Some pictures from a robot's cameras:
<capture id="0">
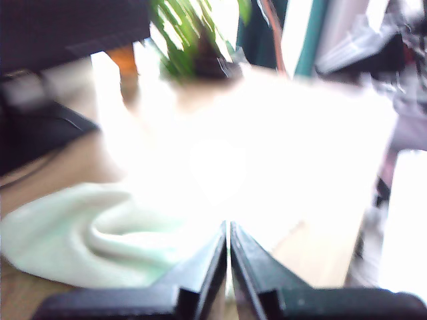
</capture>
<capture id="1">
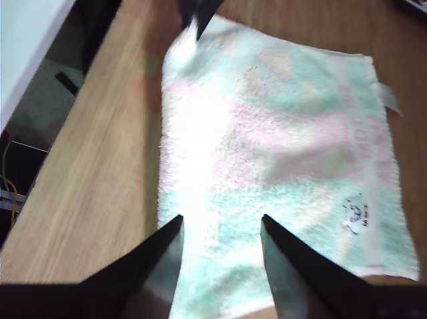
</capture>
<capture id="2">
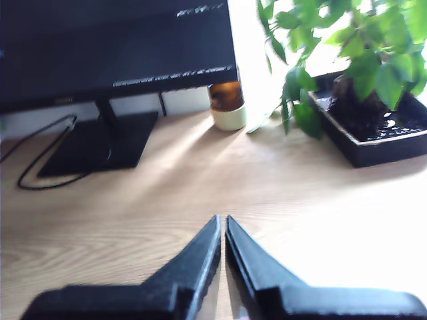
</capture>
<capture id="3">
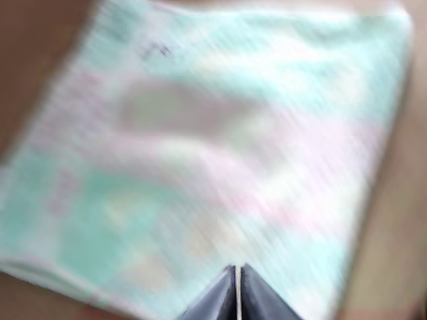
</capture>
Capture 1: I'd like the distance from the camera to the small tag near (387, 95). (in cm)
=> 34.7 cm.
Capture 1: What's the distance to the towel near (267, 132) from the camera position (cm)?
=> It's about 26.0 cm away.
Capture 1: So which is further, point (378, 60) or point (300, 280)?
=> My answer is point (378, 60).
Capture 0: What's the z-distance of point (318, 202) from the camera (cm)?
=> Somewhere near 40.8 cm.
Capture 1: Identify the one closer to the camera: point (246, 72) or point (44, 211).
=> The nearer one is point (44, 211).
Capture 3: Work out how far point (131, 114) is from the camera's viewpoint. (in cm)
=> Somewhere near 31.3 cm.
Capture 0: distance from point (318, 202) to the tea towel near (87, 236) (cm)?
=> About 28.6 cm.
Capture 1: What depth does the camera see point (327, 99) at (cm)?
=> Somewhere near 30.4 cm.
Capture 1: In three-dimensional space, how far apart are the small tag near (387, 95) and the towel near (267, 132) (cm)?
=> It comes to 18.1 cm.
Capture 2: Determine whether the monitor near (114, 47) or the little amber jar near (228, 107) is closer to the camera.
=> the monitor
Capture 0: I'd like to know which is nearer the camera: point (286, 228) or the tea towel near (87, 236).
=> The tea towel near (87, 236).
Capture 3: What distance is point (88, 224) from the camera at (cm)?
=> 28.8 cm or so.
